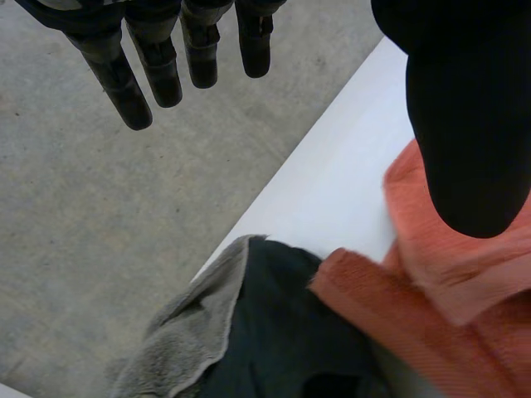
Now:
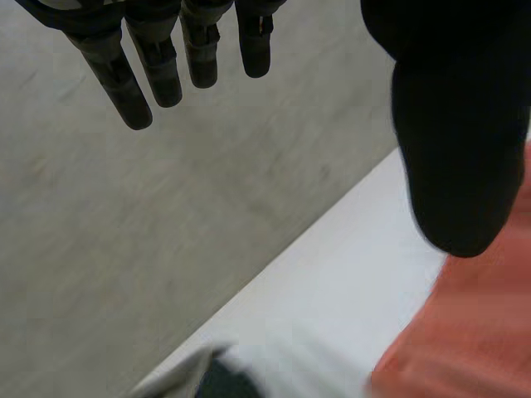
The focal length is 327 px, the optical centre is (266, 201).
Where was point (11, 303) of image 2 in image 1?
[12, 253]
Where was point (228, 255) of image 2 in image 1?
[233, 168]
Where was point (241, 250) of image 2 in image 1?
[246, 161]
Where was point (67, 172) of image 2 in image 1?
[31, 98]
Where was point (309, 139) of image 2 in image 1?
[298, 27]
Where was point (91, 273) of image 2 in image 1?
[90, 208]
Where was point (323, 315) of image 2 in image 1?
[359, 189]
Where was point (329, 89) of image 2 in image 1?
out of view
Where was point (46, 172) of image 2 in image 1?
[5, 102]
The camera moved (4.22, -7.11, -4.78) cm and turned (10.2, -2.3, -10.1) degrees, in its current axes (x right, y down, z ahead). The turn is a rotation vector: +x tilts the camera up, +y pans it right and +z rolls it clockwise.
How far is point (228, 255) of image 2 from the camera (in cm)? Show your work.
Same point in image 1: (233, 168)
Lens distortion: small
Without the rotation = (233, 168) rotated by (-10.2, 2.3, 10.1) degrees = (247, 222)
Shift in y = 222 - 255 = -33 px
Pixels from centre = 222 - 201 = 21 px
Depth = (focal length * move down - pixels from centre * move ahead) / shift = (327 * (-7.11) - 21 * (-4.78)) / (-33) = (-2324.97 - (-100.38)) / (-33) = -2224.59 / (-33) = 67.4 cm
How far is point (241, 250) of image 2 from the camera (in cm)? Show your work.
Same point in image 1: (246, 161)
Lens distortion: small
Without the rotation = (246, 161) rotated by (-10.2, 2.3, 10.1) degrees = (261, 217)
Shift in y = 217 - 250 = -33 px
Pixels from centre = 217 - 201 = 16 px
Depth = (focal length * move down - pixels from centre * move ahead) / shift = (327 * (-7.11) - 16 * (-4.78)) / (-33) = (-2324.97 - (-76.48)) / (-33) = -2248.49 / (-33) = 68.1 cm
